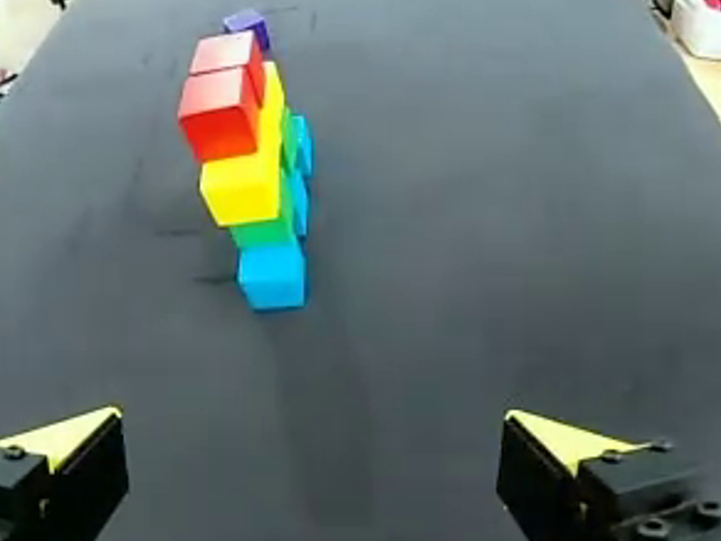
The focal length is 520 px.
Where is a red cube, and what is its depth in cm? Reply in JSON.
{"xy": [218, 112], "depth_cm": 21.9}
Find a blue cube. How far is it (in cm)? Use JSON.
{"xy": [272, 272], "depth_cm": 27.0}
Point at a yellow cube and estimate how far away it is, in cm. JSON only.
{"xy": [240, 186], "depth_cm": 23.2}
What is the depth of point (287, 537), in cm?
21.5
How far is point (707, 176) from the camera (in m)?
0.292
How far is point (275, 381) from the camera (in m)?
0.265
